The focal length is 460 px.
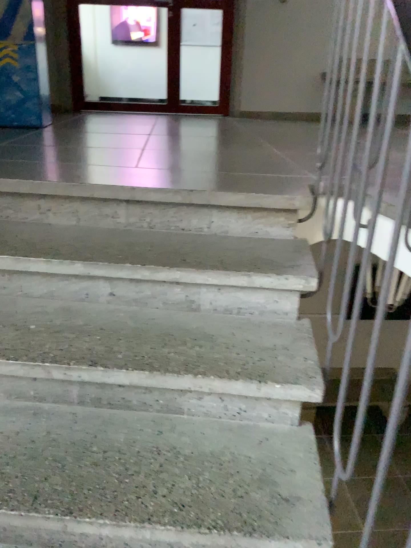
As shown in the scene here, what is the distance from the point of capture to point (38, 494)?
1005mm

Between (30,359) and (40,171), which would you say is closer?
(30,359)

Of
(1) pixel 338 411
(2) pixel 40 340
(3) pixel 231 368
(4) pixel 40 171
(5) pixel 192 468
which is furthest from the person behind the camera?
(4) pixel 40 171

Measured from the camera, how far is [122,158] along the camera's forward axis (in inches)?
86.1

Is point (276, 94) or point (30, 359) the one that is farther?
point (276, 94)

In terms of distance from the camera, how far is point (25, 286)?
4.86ft

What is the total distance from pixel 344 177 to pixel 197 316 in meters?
0.60

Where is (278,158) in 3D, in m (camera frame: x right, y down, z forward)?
(0.37, -0.55, 2.29)

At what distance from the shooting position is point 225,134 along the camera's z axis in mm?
3305

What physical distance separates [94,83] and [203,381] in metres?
4.48

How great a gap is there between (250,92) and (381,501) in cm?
469

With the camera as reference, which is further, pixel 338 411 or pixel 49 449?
pixel 49 449

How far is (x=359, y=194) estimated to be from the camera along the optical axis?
1.08 m

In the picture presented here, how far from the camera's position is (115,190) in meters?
1.61

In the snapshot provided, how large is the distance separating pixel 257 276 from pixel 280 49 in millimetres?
4109

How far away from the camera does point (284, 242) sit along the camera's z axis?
5.18ft

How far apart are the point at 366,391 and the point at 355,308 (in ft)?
0.65

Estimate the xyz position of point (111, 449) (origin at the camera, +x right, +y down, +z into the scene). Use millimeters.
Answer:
(-229, 446, 1123)

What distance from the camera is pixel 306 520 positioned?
3.15ft

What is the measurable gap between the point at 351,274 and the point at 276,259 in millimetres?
428

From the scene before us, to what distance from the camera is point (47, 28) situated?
3.58 m

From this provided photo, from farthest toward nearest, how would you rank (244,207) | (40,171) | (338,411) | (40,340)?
1. (40,171)
2. (244,207)
3. (40,340)
4. (338,411)

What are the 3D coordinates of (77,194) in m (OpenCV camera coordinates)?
(-0.46, -0.26, 1.65)
